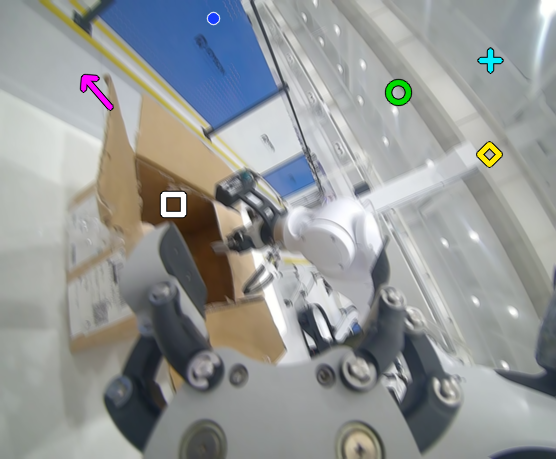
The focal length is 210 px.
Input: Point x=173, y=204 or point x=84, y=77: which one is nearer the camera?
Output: Point x=173, y=204 is the nearer one.
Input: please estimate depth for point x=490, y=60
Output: Depth: 14.5 ft.
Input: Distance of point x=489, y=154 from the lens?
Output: 17.3 ft or so.
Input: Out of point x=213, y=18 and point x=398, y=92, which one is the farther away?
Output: point x=398, y=92
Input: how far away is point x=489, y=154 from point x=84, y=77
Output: 26.4 ft
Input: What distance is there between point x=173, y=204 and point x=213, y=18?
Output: Around 6.5 ft, point to point.
